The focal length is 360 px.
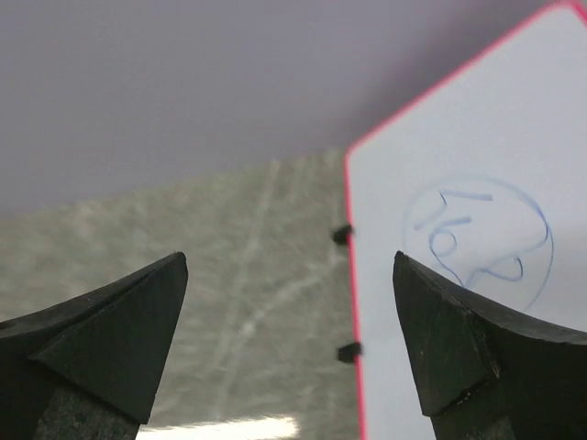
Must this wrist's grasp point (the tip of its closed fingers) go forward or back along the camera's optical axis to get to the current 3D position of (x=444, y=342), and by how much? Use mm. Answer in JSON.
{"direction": "back", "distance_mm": 54}

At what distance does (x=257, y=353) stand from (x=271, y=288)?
7.6 cm

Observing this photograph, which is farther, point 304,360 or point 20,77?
point 20,77

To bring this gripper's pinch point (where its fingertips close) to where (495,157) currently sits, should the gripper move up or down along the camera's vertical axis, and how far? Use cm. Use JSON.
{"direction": "up", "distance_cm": 7.0}

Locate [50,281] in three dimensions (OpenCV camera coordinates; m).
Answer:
(-0.355, 0.090, 0.506)

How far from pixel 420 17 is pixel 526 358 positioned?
46.2cm

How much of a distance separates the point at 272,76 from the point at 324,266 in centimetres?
25.9

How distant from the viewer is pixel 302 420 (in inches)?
13.87

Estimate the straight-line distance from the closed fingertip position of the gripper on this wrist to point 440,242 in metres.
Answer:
0.21

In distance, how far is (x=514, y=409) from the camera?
6.6cm

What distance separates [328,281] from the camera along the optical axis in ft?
1.39

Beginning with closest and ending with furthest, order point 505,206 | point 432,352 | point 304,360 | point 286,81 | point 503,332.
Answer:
point 503,332 < point 432,352 < point 505,206 < point 304,360 < point 286,81

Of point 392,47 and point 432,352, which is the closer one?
point 432,352

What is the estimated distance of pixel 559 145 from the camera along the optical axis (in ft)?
0.87

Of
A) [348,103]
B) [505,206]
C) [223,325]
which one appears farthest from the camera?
[348,103]

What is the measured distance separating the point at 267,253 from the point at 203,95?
0.23 meters

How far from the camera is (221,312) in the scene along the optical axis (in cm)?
43.0

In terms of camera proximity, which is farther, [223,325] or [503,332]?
[223,325]

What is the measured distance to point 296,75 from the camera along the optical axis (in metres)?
0.48

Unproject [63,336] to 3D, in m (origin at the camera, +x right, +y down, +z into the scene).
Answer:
(-0.049, 0.025, 0.074)

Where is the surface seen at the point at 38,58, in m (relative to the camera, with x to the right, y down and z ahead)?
(-0.316, -0.193, 0.428)

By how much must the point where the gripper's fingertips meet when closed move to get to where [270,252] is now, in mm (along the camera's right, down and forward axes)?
(-33, 25, 310)

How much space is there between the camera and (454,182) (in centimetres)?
32.8

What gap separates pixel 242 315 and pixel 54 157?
0.41m

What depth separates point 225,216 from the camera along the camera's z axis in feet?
1.65

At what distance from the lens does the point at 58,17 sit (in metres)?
0.39

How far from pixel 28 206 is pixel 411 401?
0.65 meters
